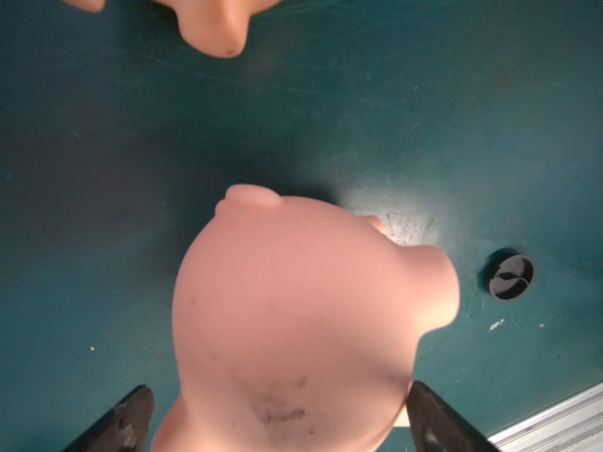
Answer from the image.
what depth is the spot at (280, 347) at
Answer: Roughly 3.1 inches
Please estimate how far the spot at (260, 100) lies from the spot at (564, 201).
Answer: Roughly 8.6 inches
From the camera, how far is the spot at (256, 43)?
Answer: Roughly 5.1 inches
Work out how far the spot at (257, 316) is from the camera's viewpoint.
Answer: Roughly 3.1 inches
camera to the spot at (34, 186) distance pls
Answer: Roughly 4.9 inches
